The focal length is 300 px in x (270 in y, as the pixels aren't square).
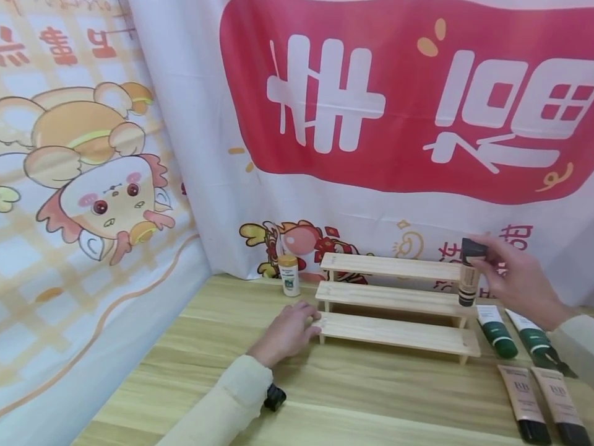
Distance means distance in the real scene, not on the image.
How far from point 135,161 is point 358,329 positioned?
0.529 m

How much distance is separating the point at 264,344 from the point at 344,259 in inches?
9.86

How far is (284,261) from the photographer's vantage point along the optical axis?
0.648 m

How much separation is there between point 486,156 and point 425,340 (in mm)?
370

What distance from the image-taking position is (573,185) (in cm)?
46.6

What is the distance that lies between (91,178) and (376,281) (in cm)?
57.7

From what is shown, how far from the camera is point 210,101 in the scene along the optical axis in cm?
56.2

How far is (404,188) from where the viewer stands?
54.5 centimetres

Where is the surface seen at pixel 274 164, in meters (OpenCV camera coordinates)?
(-0.044, -0.130, 0.608)

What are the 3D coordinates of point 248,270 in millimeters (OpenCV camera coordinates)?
(-119, 131, 768)

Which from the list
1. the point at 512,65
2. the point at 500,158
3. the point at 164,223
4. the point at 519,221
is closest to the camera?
the point at 512,65

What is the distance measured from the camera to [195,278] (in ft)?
2.475

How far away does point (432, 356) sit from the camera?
524mm

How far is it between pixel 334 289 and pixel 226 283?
30.8 cm

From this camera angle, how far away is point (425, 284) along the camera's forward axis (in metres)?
0.652

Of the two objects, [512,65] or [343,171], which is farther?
[343,171]

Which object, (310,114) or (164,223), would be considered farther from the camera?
(164,223)

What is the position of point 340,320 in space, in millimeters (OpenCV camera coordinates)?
(85, 208, 569)

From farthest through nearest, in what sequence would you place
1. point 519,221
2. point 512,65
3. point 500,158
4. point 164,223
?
point 164,223 > point 519,221 > point 500,158 > point 512,65

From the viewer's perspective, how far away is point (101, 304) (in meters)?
0.540

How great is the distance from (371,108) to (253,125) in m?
0.227

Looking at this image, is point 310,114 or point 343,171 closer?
point 310,114

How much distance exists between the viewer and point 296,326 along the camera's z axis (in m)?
0.496
